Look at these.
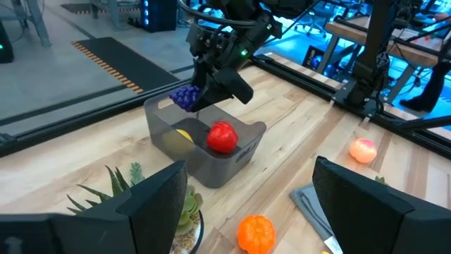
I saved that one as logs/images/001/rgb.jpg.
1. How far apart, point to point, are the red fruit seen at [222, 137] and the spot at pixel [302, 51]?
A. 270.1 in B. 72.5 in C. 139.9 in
C. 139.9 in
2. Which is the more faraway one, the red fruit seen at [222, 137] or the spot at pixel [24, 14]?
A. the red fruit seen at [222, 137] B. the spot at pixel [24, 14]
B. the spot at pixel [24, 14]
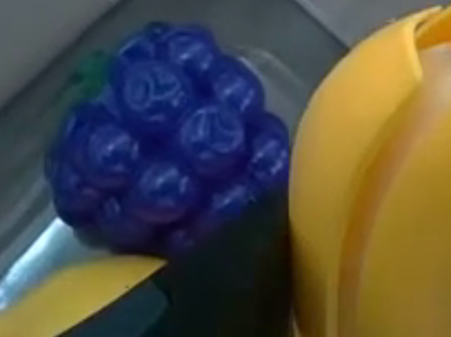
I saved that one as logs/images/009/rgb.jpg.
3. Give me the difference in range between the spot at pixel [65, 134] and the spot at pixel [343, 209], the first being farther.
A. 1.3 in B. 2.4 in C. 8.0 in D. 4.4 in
B. 2.4 in
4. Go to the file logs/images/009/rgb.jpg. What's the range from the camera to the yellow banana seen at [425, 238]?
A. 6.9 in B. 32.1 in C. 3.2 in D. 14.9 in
C. 3.2 in
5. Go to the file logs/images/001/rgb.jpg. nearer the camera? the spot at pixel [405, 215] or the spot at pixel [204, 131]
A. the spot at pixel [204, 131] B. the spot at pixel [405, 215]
B. the spot at pixel [405, 215]
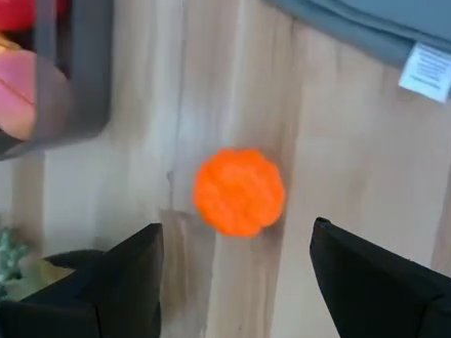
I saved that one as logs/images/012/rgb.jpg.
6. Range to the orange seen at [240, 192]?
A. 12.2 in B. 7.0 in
B. 7.0 in
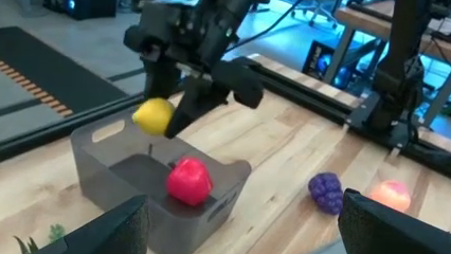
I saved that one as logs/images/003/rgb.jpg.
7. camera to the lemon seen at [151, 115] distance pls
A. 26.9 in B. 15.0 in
B. 15.0 in
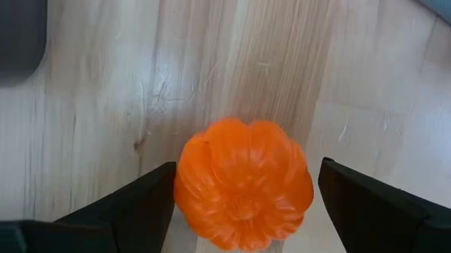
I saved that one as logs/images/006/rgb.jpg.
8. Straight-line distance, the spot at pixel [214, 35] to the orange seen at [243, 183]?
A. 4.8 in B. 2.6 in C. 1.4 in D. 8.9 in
B. 2.6 in
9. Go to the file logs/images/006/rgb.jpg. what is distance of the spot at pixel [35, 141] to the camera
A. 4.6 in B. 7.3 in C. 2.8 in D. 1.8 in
A. 4.6 in
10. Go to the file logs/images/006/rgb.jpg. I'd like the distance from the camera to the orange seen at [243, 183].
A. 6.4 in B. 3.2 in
B. 3.2 in
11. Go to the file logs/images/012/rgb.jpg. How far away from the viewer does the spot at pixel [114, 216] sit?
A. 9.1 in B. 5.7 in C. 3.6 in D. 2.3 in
A. 9.1 in
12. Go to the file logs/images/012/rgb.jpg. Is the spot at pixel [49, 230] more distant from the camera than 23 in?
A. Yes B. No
B. No
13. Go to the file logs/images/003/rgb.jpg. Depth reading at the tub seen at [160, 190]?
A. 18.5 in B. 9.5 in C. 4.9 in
A. 18.5 in
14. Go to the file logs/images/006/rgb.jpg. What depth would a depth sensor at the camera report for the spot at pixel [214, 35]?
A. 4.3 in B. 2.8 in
A. 4.3 in
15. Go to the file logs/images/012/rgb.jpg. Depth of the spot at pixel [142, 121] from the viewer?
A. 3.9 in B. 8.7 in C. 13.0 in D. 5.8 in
B. 8.7 in
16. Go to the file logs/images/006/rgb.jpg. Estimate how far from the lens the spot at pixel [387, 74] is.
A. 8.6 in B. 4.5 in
B. 4.5 in
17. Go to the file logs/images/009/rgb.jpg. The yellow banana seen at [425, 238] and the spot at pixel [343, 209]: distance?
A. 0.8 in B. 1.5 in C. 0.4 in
C. 0.4 in
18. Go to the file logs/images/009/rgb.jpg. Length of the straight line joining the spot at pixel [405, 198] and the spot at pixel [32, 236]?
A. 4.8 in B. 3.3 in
A. 4.8 in
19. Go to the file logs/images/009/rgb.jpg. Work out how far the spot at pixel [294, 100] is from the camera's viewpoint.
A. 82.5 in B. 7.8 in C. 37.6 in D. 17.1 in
B. 7.8 in
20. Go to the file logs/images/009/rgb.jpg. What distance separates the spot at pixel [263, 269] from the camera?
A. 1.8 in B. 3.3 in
B. 3.3 in
